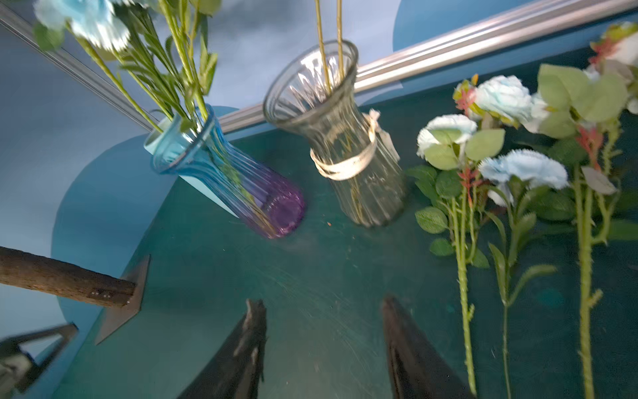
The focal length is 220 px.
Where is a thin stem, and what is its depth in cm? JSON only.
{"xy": [322, 50], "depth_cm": 21.4}
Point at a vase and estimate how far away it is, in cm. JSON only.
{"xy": [315, 111], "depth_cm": 18.5}
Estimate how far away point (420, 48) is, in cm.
35.1
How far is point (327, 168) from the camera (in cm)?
25.0
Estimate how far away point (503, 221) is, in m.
0.260
